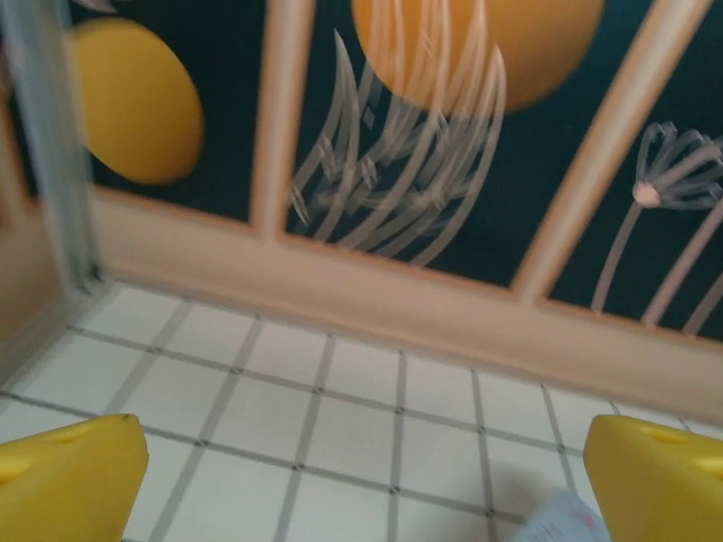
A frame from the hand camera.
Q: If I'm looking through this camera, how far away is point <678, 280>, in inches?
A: 21.4
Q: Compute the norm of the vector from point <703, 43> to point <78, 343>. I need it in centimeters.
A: 71.4
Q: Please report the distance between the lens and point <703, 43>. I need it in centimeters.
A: 41.0
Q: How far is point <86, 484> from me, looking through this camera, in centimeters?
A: 7.6
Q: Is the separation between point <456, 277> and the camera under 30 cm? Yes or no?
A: no
